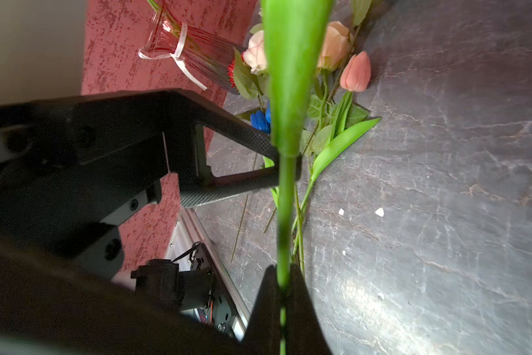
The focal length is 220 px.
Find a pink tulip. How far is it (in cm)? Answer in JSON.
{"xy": [357, 71], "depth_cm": 26.8}
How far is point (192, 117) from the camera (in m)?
0.120
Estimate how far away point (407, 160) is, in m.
0.233
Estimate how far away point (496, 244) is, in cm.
17.2
